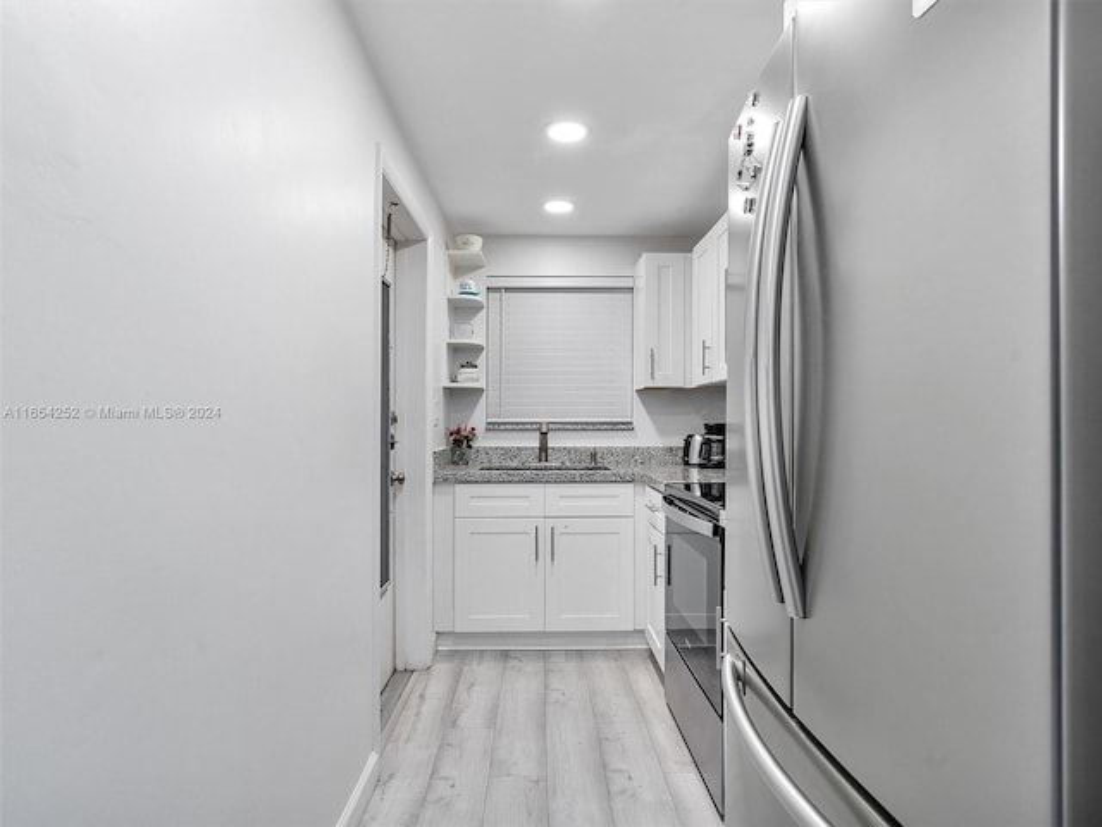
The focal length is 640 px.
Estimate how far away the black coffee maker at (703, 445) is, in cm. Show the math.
Edge pixels: (704, 423), (703, 467)
Real size ~ 25.8 cm
Size in the image = sqrt((704 - 703)**2 + (467 - 423)**2) = 44 px
Distance from the camera = focal length * real size / size in the image = 640 * 25.8 / 44 = 375.3 cm
